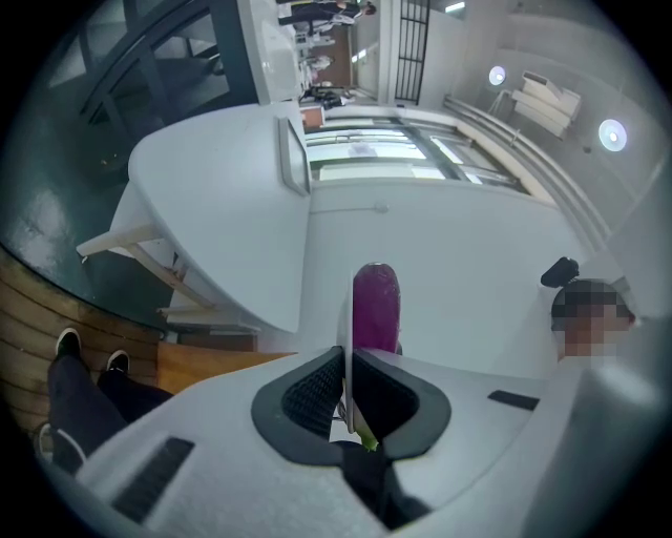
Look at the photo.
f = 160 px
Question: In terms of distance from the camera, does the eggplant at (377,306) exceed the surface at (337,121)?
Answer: No

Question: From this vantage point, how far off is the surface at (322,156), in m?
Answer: 1.997 metres

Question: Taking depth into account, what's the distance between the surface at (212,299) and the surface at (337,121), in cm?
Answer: 406.1 centimetres

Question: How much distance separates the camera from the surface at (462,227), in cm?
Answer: 99.1 centimetres

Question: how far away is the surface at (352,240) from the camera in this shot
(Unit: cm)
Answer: 97.3 centimetres

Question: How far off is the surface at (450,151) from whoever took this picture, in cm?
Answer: 236.4 centimetres

